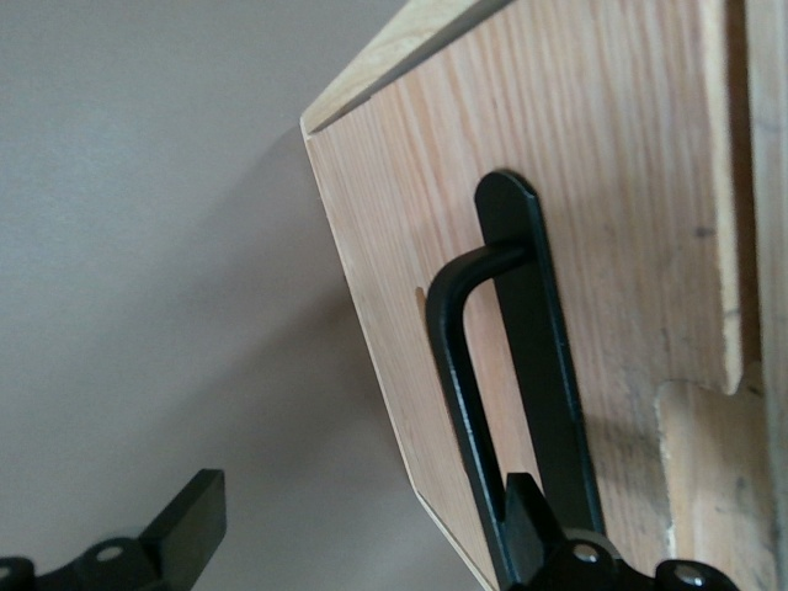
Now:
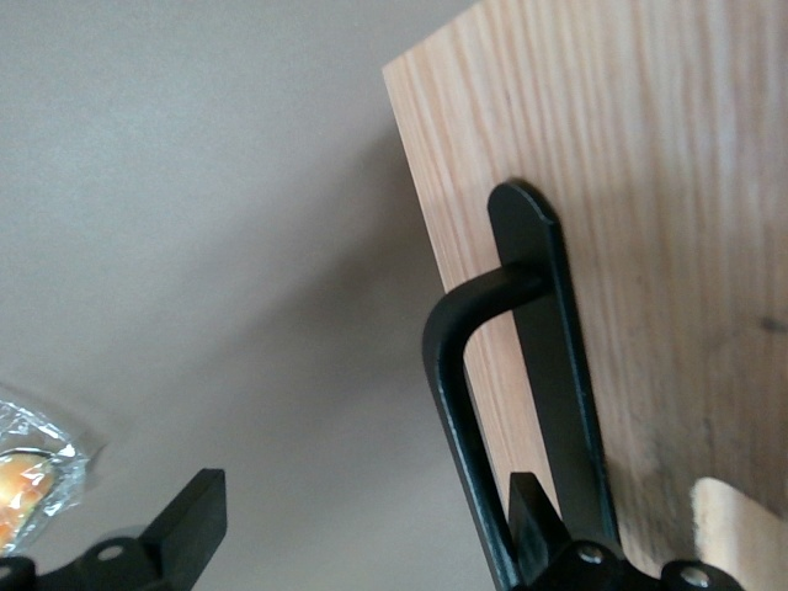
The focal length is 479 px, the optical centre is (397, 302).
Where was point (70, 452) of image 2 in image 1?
out of view
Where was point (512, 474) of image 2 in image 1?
on the gripper
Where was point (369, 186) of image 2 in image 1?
[198, 267]
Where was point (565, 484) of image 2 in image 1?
moved
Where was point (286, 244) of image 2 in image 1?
[105, 328]
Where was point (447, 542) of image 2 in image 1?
out of view
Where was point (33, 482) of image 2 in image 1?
out of view
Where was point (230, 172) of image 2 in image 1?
[37, 257]
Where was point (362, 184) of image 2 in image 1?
[190, 265]
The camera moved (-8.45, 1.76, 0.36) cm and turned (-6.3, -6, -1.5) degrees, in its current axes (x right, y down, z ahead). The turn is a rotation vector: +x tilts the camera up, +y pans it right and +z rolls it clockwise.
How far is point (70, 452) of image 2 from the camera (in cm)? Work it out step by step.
Match in image 1: out of view, so can't triangulate
Depth by eye: about 32.3 cm
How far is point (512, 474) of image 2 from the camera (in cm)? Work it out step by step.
Match in image 1: it moves with the camera, so can't triangulate
Depth by eye: about 14.2 cm
